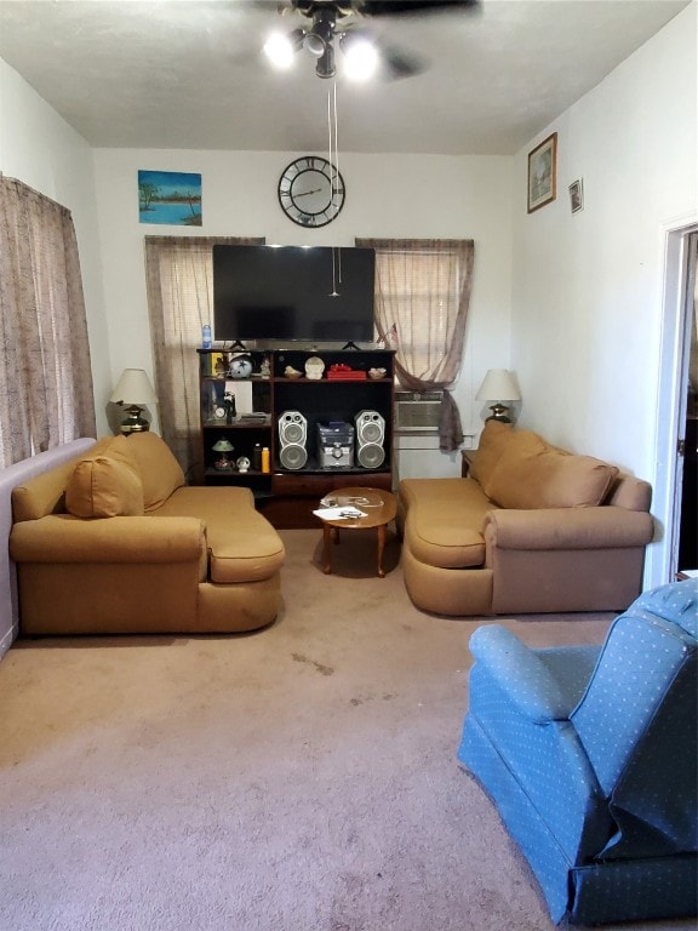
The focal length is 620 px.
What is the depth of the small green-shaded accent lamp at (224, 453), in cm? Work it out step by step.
Opposite edges: (222, 437), (223, 471)
True span ≈ 26.5 cm
Apparent span = √((223 - 222)² + (471 - 437)²) = 34 px
Distance from the camera = focal length · true span / apparent span = 620 · 26.5 / 34 = 483.2 cm
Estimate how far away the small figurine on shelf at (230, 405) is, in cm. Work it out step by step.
Opposite edges: (228, 391), (231, 423)
True span ≈ 25.2 cm
Apparent span = √((231 - 228)² + (423 - 391)²) = 32 px
Distance from the camera = focal length · true span / apparent span = 620 · 25.2 / 32 = 488.2 cm
